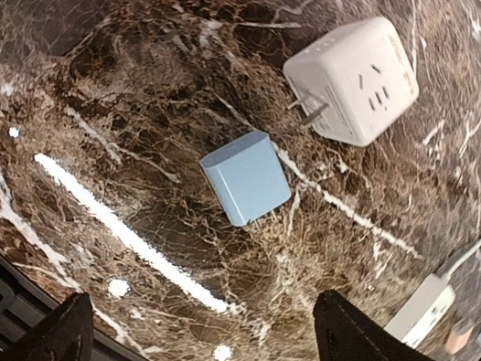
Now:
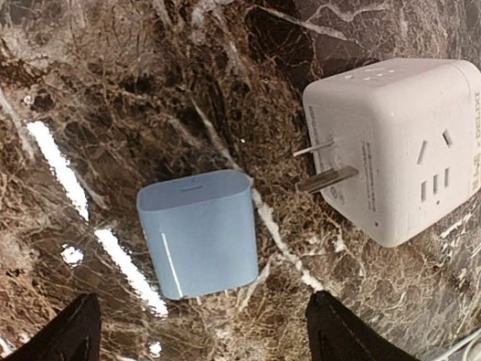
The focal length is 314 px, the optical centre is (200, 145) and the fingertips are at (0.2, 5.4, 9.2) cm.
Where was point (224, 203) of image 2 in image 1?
[255, 148]
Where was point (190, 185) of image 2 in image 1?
[231, 147]
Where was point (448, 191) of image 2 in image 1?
[391, 100]
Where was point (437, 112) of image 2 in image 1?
[363, 55]
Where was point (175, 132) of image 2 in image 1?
[210, 118]
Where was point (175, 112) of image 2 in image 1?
[207, 105]
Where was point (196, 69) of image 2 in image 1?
[212, 75]
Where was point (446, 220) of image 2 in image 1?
[423, 129]
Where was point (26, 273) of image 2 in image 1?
[129, 252]
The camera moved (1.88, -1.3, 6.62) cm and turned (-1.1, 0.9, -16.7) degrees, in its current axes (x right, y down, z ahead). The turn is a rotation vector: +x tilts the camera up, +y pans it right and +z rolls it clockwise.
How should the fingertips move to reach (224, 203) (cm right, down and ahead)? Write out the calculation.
In image 1: (255, 148)
Lens distortion: small
With the camera's turn undone = (255, 148) rotated by (1.1, -0.9, 16.7) degrees = (248, 157)
Parallax in y = 157 - 203 = -46 px
Pixels from centre = 157 - 145 = 12 px
Depth = (focal length * move down - pixels from centre * move ahead) / parallax = (314 * (-1.3) - 12 * 6.62) / (-46) = (-408.2 - 79.44) / (-46) = -487.64 / (-46) = 10.6 cm
Right of the camera = (x - centre x) * depth / focal length = (224 - 200) * 10.6 / 314 = 0.8 cm
Down from the camera = (y - centre y) * depth / focal length = (203 - 145) * 10.6 / 314 = 2.0 cm
Offset = (right, down, depth) - fingertips = (0.8, 2.0, 10.6) - (0.2, 5.4, 9.2) = (0.6, -3.4, 1.4) cm
Between the fingers? no
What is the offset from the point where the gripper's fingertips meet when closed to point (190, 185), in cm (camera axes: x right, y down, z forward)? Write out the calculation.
In image 1: (231, 147)
Lens distortion: small
With the camera's turn undone = (231, 147) rotated by (1.1, -0.9, 16.7) degrees = (225, 149)
Parallax in y = 149 - 185 = -36 px
Pixels from centre = 149 - 145 = 4 px
Depth = (focal length * move down - pixels from centre * move ahead) / parallax = (314 * (-1.3) - 4 * 6.62) / (-36) = (-408.2 - 26.48) / (-36) = -434.68 / (-36) = 12.1 cm
Right of the camera = (x - centre x) * depth / focal length = (190 - 200) * 12.1 / 314 = -0.4 cm
Down from the camera = (y - centre y) * depth / focal length = (185 - 145) * 12.1 / 314 = 1.5 cm
Offset = (right, down, depth) - fingertips = (-0.4, 1.5, 12.1) - (0.2, 5.4, 9.2) = (-0.6, -3.9, 2.9) cm
Between the fingers? no
